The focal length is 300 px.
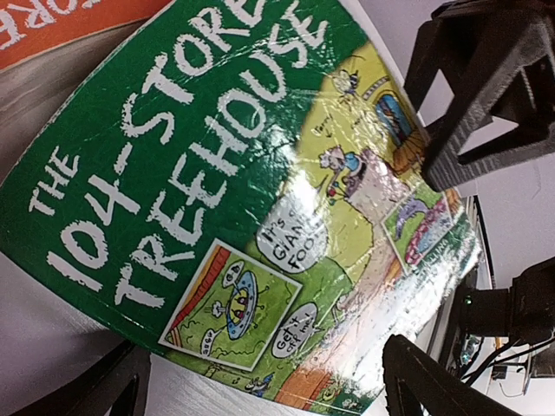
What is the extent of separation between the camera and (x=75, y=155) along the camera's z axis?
0.208 ft

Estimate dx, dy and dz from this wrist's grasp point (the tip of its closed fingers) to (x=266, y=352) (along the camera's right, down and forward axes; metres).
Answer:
(-0.002, 0.002, 0.004)

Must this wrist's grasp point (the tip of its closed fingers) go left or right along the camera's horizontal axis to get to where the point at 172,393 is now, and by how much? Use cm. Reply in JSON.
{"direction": "left", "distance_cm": 4.0}

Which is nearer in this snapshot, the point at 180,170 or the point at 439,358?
the point at 180,170

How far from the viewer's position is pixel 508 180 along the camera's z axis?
0.346 meters

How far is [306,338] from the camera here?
103 mm

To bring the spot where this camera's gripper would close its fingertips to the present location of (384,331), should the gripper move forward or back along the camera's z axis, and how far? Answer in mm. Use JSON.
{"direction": "forward", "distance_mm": 25}

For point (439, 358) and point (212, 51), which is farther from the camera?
point (439, 358)

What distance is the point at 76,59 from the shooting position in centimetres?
7.6

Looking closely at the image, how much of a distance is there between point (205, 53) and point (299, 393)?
0.130 m

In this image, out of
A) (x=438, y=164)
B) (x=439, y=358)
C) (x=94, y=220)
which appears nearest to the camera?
(x=94, y=220)

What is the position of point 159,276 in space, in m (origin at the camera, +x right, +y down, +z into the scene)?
(-0.032, 0.021, 0.078)

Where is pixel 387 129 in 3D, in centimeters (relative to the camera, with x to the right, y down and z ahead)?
(4.4, -2.7, 10.3)

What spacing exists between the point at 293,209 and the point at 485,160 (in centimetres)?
8.2

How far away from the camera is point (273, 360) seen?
3.89 inches

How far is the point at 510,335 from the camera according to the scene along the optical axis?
0.774 feet

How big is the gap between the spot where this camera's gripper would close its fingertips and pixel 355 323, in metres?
0.039

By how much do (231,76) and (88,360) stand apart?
10.6cm

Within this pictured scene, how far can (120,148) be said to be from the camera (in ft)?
0.225

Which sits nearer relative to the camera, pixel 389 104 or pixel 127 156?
pixel 127 156

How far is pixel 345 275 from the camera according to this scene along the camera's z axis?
10.6 centimetres

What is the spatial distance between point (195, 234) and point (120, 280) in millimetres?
25

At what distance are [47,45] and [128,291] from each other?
7.7 centimetres

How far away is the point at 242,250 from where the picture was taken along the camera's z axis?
88 millimetres

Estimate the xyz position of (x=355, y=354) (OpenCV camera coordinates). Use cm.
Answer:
(3.8, 6.7, 11.4)

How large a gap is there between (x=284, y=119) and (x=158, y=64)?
0.041 meters

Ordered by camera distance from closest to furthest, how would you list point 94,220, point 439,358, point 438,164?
point 94,220 → point 438,164 → point 439,358
